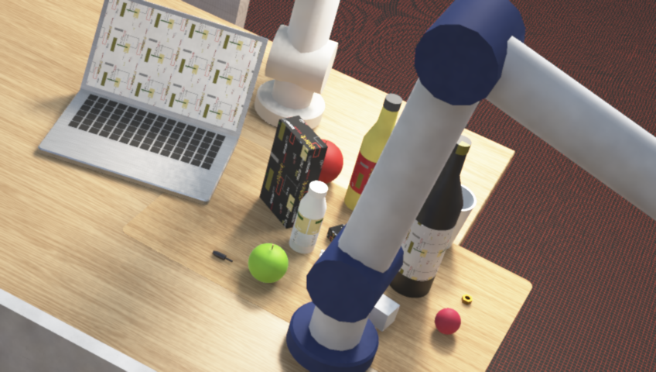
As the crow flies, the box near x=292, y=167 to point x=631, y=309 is 1.76 m.
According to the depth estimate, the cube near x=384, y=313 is 1.80 m from the camera.
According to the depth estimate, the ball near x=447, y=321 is 1.82 m from the camera.
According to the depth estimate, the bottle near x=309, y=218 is 1.88 m from the camera.
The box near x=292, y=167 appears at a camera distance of 1.91 m.
